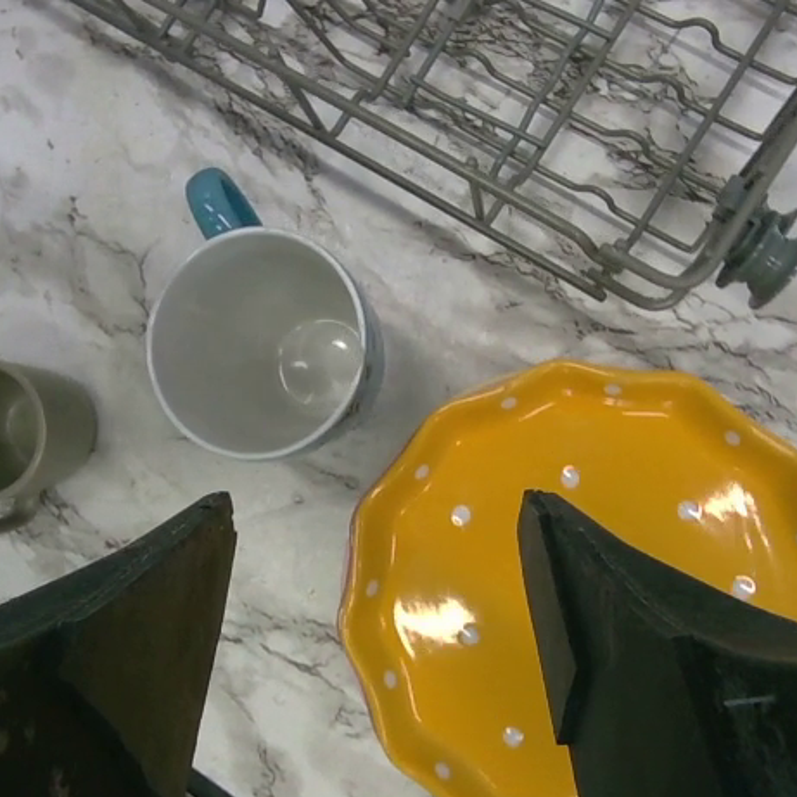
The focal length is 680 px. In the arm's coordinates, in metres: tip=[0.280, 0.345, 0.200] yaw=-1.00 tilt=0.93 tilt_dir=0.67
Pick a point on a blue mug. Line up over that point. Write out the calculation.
Blue mug: pixel (265, 332)
Spot straight below the gripper: (439, 482)
Error right in the image ≈ -0.082 m
Error up in the image ≈ 0.070 m
Image right, in the arm's axes = (cos(yaw), sin(yaw)) = (cos(-1.00), sin(-1.00)) = (0.540, -0.841)
Image up, in the arm's axes = (-sin(yaw), cos(yaw)) = (0.841, 0.540)
Move = error right × image right + error up × image up = -0.082 × (0.540, -0.841) + 0.070 × (0.841, 0.540) = (0.015, 0.107) m
New position = tip + move = (0.280, 0.345) + (0.015, 0.107) = (0.295, 0.452) m
Distance to move = √(0.015² + 0.107²) = 0.108 m
Already lined up (within 0.02 m)? 0.108 ≥ 0.02, so no
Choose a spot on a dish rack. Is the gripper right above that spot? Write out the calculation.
Dish rack: pixel (583, 130)
Spot straight below the gripper: (439, 482)
Error right in the image ≈ 0.068 m
Error up in the image ≈ 0.165 m
Image right, in the arm's axes = (cos(yaw), sin(yaw)) = (cos(-1.00), sin(-1.00)) = (0.540, -0.841)
Image up, in the arm's axes = (-sin(yaw), cos(yaw)) = (0.841, 0.540)
Move = error right × image right + error up × image up = 0.068 × (0.540, -0.841) + 0.165 × (0.841, 0.540) = (0.175, 0.032) m
New position = tip + move = (0.280, 0.345) + (0.175, 0.032) = (0.455, 0.377) m
Distance to move = √(0.175² + 0.032²) = 0.178 m
Lined up (within 0.02 m)? 0.178 ≥ 0.02, so no
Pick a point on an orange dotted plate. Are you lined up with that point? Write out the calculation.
Orange dotted plate: pixel (649, 450)
Spot straight below the gripper: (439, 482)
Error right in the image ≈ 0.085 m
Error up in the image ≈ 0.012 m
Image right, in the arm's axes = (cos(yaw), sin(yaw)) = (cos(-1.00), sin(-1.00)) = (0.540, -0.841)
Image up, in the arm's axes = (-sin(yaw), cos(yaw)) = (0.841, 0.540)
Move = error right × image right + error up × image up = 0.085 × (0.540, -0.841) + 0.012 × (0.841, 0.540) = (0.056, -0.065) m
New position = tip + move = (0.280, 0.345) + (0.056, -0.065) = (0.336, 0.280) m
Distance to move = √(0.056² + (-0.065)²) = 0.086 m
Lined up (within 0.02 m)? 0.086 ≥ 0.02, so no
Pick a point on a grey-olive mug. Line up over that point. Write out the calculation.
Grey-olive mug: pixel (4, 427)
Spot straight below the gripper: (439, 482)
Error right in the image ≈ -0.225 m
Error up in the image ≈ 0.028 m
Image right, in the arm's axes = (cos(yaw), sin(yaw)) = (cos(-1.00), sin(-1.00)) = (0.540, -0.841)
Image up, in the arm's axes = (-sin(yaw), cos(yaw)) = (0.841, 0.540)
Move = error right × image right + error up × image up = -0.225 × (0.540, -0.841) + 0.028 × (0.841, 0.540) = (-0.098, 0.204) m
New position = tip + move = (0.280, 0.345) + (-0.098, 0.204) = (0.182, 0.549) m
Distance to move = √((-0.098)² + 0.204²) = 0.226 m
Already lined up (within 0.02 m)? 0.226 ≥ 0.02, so no
